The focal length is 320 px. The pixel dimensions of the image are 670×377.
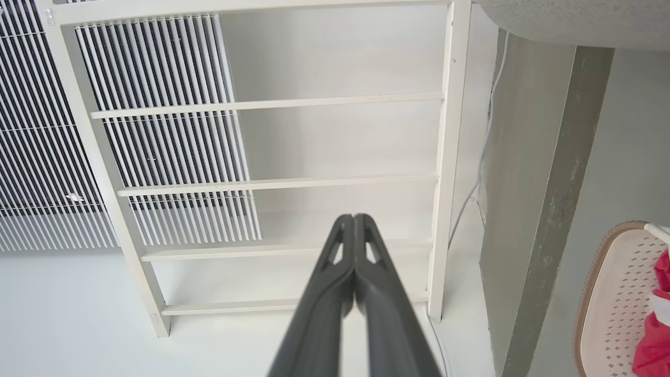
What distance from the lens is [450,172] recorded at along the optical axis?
769 millimetres

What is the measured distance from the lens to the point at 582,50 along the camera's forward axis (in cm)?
53.1

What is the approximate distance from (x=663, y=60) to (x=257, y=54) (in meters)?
0.832

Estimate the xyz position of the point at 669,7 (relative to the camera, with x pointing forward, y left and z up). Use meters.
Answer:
(0.150, -0.175, 0.095)

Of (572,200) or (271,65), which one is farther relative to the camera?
(271,65)

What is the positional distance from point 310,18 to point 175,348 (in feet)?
3.365

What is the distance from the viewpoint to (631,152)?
462 millimetres

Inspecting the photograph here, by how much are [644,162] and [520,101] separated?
260 millimetres

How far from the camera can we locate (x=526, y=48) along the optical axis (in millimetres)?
610

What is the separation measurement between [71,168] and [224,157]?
46.7cm

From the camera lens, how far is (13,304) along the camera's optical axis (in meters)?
0.980

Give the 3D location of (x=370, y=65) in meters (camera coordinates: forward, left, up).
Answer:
(0.890, -0.102, 0.348)

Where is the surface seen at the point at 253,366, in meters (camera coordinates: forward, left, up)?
(0.905, 0.240, -0.525)

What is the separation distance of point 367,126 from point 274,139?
287mm

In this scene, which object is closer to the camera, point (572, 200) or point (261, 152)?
point (572, 200)

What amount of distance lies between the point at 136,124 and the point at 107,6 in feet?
0.864

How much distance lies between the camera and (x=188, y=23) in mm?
700

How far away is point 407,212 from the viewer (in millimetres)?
1023

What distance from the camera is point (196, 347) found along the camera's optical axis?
3.040 feet

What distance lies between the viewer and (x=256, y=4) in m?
0.621
